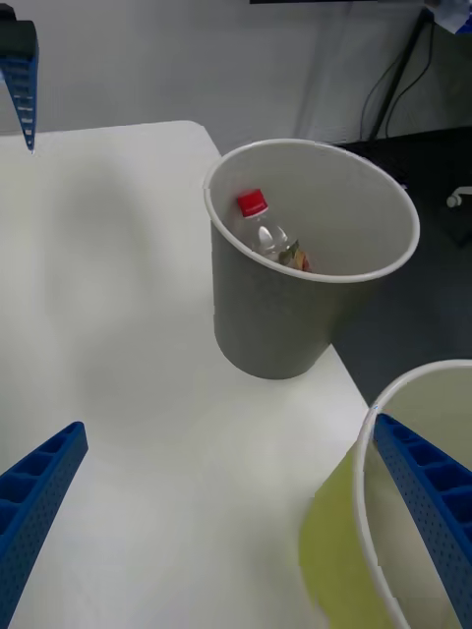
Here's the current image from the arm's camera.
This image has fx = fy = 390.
If this photo were printed as a transparency, would the gray bin near [349, 221] appear on the right or left when viewed face-up?

Right.

If a gripper is opened to exactly fit the gray bin near [349, 221] and then used on the red cap near [251, 201], would the opening be too narrow or too wide?

Too wide.

Starting at the middle of the photo, does the path to the gray bin near [349, 221] head away from or towards the right border?

Towards.

